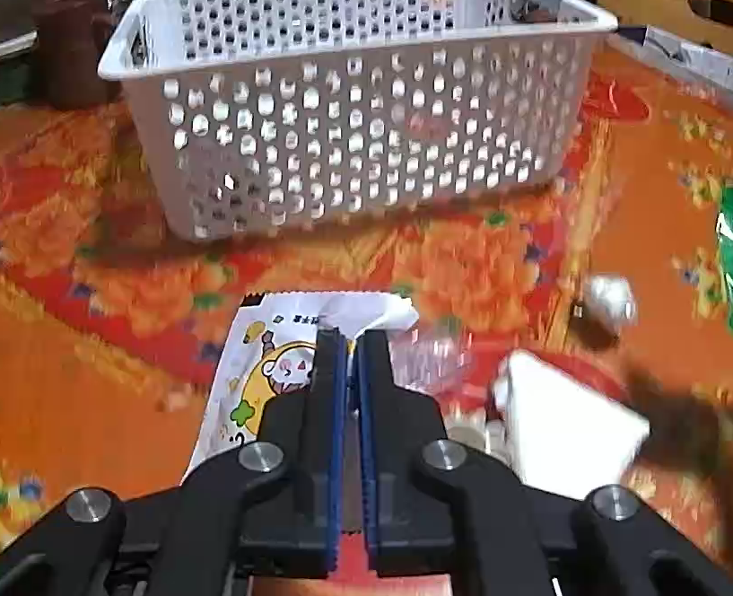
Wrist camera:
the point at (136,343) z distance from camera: 10.9 in
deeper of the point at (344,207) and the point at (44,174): the point at (44,174)
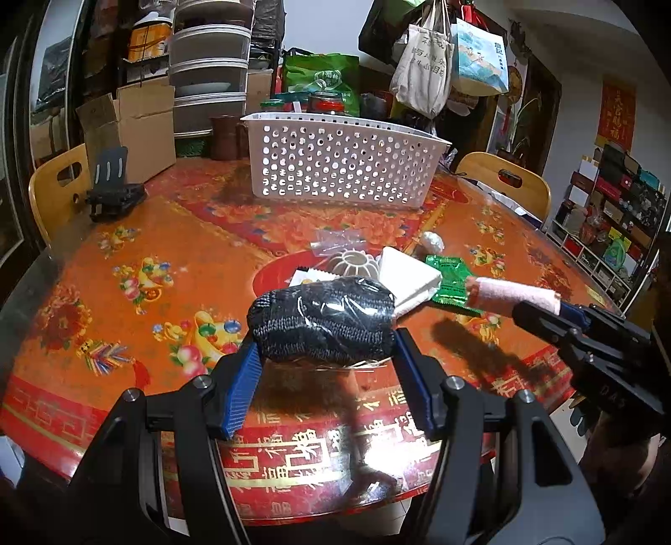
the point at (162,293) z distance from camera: 7.8 in
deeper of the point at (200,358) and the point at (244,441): the point at (200,358)
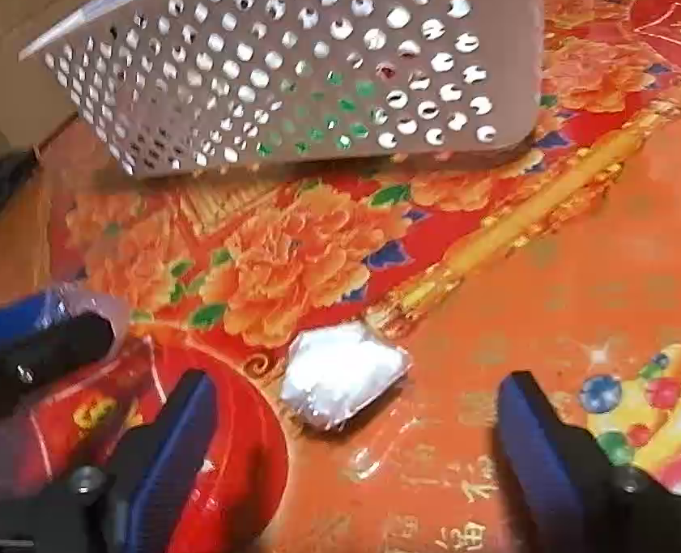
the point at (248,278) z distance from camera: 8.9 in
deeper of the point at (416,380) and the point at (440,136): the point at (440,136)
